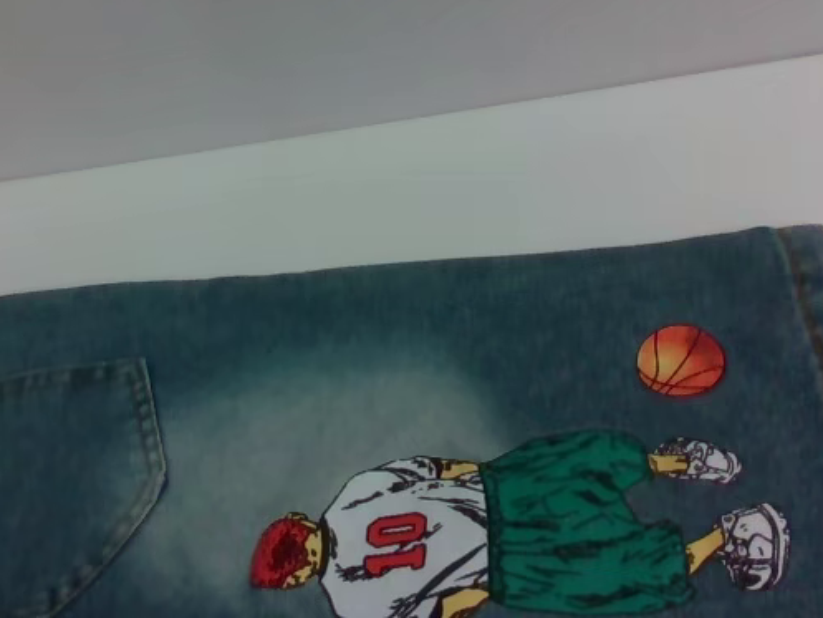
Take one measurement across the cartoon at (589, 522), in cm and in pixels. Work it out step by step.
Physical size ≈ 15.2 cm
Edges: (268, 529), (784, 519)
Apparent size = sqrt((784 - 268)^2 + (529 - 519)^2) = 516 px
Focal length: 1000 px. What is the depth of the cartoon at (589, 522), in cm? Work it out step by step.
Distance = focal length * physical size / apparent size = 1000 * 15.2 / 516 = 29.5 cm
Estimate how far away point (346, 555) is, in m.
0.31
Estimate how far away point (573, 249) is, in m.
0.37
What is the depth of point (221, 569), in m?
0.32
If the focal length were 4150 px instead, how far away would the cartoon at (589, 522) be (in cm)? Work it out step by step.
Distance = focal length * physical size / apparent size = 4150 * 15.2 / 516 = 122.2 cm
